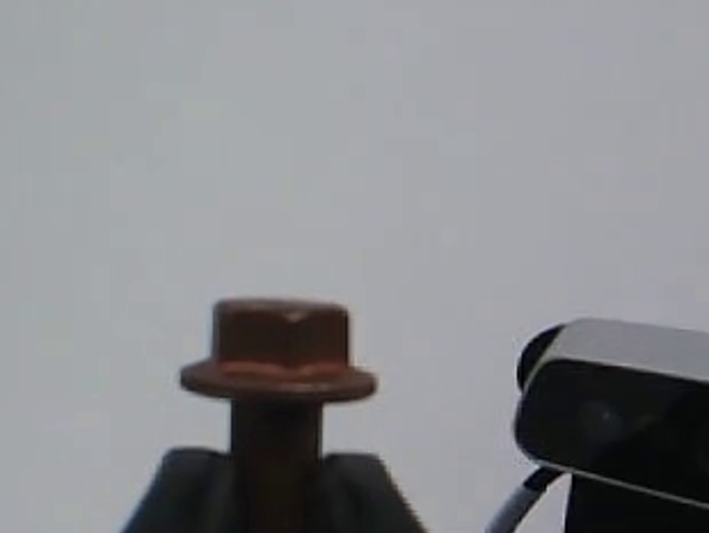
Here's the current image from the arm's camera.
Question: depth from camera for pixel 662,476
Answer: 8.1 inches

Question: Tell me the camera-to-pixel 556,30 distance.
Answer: 21.1 inches

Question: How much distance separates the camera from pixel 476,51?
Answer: 21.6 inches

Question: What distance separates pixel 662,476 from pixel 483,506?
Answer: 15.5 inches

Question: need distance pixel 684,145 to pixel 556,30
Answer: 3.1 inches

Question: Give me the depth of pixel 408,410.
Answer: 23.4 inches

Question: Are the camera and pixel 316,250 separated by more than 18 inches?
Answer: yes

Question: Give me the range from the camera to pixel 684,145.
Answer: 20.8 inches

